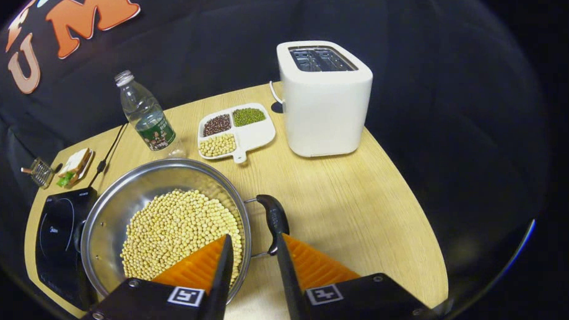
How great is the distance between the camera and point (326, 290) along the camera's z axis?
2.62 inches

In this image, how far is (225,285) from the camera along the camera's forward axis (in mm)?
86

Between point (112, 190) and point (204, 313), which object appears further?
point (112, 190)

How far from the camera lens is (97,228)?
197 millimetres

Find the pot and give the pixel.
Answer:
(163, 221)

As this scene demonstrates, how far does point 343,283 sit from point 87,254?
0.329 meters

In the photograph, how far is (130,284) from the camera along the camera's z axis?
2.05 inches

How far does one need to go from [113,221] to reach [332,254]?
0.341 meters

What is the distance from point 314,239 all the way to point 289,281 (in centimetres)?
18.5

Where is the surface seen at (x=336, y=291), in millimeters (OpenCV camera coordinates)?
(25, 60, 65)

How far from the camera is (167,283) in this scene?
0.068m

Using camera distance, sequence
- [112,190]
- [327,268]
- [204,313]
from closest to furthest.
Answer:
[204,313] < [327,268] < [112,190]

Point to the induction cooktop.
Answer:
(59, 234)

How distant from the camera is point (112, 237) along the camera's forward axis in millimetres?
214

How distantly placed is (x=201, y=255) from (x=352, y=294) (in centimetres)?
8.9

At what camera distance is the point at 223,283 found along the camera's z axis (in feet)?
0.276

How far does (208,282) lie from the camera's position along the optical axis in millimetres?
77

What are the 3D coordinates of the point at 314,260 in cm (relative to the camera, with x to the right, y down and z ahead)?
(2.1, 6.6, 10.6)

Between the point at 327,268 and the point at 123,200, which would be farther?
the point at 123,200
